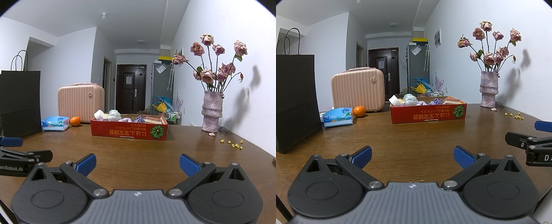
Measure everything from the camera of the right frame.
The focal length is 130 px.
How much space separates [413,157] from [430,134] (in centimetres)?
13.6

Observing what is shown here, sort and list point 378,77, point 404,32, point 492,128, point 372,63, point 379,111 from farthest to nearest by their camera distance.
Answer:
point 372,63 → point 404,32 → point 379,111 → point 378,77 → point 492,128

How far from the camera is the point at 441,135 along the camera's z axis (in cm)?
39.5

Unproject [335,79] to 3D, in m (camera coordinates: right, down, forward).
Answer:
(-0.424, -0.195, 0.587)

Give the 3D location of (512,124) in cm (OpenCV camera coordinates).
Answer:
(44.4, 4.1, 45.0)

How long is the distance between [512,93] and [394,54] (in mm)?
4577

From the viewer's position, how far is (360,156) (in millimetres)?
110

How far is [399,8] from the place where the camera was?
2.278 metres

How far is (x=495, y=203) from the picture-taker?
38 mm

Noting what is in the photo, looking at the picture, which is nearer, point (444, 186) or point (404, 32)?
point (444, 186)

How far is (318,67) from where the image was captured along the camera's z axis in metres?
2.287

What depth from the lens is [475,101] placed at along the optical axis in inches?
50.33

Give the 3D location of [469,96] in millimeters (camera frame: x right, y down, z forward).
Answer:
(656, -216, 1416)

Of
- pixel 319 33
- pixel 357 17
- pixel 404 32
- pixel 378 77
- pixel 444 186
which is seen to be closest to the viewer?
pixel 444 186

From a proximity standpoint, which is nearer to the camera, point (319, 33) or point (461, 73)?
point (461, 73)

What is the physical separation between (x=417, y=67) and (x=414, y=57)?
0.263 meters

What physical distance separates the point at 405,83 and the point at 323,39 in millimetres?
3371

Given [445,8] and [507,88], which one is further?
[445,8]

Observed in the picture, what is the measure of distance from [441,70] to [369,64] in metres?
3.265

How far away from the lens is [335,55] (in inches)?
90.38

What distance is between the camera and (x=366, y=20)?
2733 millimetres

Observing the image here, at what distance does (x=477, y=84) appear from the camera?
120.5 cm

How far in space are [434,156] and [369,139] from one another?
207 millimetres
